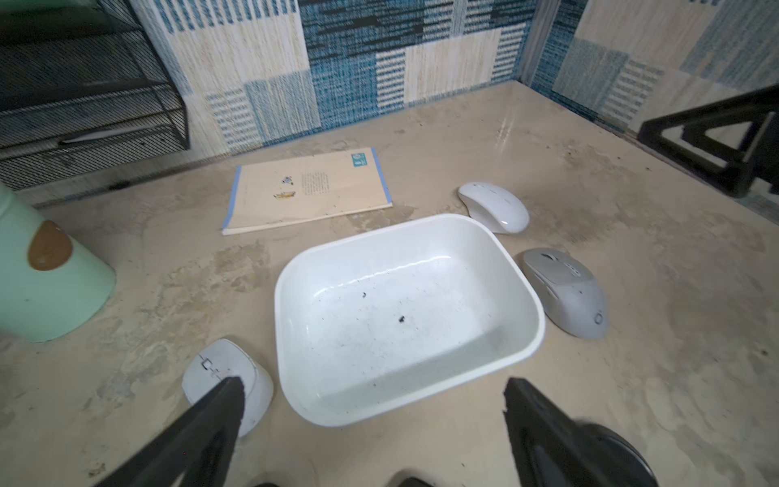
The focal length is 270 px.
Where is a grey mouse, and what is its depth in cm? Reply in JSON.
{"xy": [564, 283], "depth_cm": 30.1}
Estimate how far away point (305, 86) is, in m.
0.542
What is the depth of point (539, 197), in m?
0.435
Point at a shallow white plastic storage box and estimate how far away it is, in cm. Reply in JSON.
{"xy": [409, 310], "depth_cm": 32.4}
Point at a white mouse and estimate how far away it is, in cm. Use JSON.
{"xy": [496, 208], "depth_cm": 38.6}
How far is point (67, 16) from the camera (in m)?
0.352
